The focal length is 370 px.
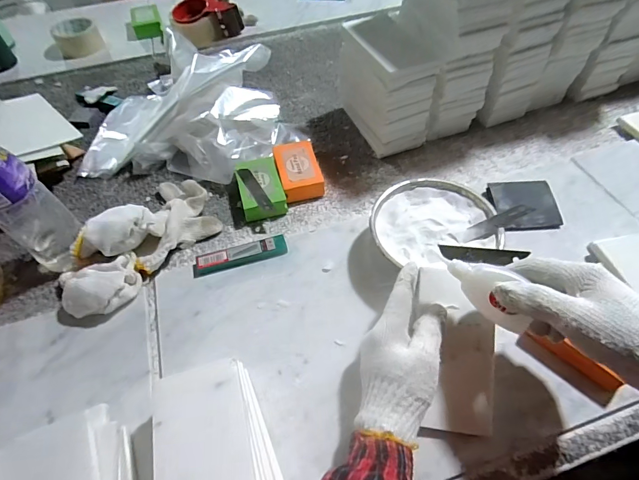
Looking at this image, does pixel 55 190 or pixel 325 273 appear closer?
pixel 325 273

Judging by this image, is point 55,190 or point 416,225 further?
point 55,190

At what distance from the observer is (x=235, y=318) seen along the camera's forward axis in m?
0.433

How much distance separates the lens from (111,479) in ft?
0.967

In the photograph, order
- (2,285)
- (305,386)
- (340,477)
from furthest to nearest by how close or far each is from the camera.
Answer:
(2,285)
(305,386)
(340,477)

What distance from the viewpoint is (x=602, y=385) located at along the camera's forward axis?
366 millimetres

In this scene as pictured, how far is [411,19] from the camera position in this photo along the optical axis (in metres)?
0.548

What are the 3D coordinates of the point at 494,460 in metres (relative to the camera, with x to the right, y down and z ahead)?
(0.160, 0.201, 0.342)

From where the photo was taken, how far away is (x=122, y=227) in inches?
17.27

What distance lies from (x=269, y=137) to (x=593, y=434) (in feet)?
1.789

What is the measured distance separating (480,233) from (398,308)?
15.1 centimetres

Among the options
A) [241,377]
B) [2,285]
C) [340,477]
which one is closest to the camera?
[340,477]

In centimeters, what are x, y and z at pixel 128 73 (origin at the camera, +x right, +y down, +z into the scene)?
(-38.2, -33.2, 74.8)

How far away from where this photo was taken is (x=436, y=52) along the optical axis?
489 millimetres

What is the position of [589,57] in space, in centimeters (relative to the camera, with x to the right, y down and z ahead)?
(42.9, -29.0, 59.6)

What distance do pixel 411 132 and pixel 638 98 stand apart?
44.1 centimetres

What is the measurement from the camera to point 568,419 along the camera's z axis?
357 millimetres

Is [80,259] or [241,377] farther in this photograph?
[80,259]

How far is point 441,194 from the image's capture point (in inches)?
18.90

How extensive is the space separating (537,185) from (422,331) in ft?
1.043

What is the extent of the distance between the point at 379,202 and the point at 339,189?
4.28 inches

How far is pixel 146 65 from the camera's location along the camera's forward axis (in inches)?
30.07

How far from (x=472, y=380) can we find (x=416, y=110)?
0.370 meters
